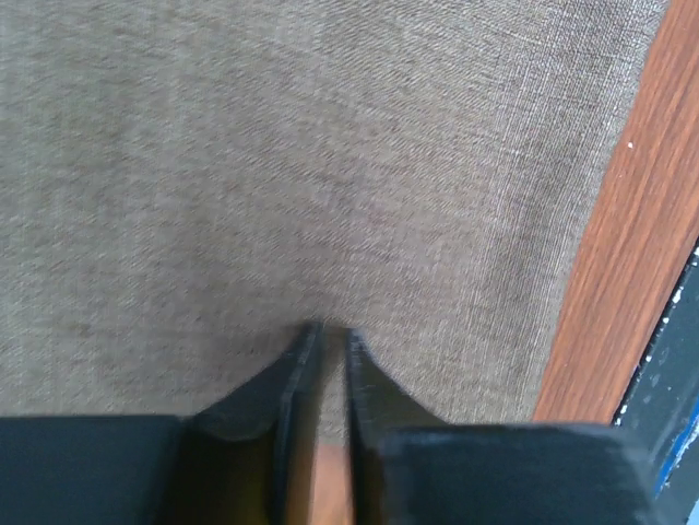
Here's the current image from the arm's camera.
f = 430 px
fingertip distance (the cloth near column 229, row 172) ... 6 cm
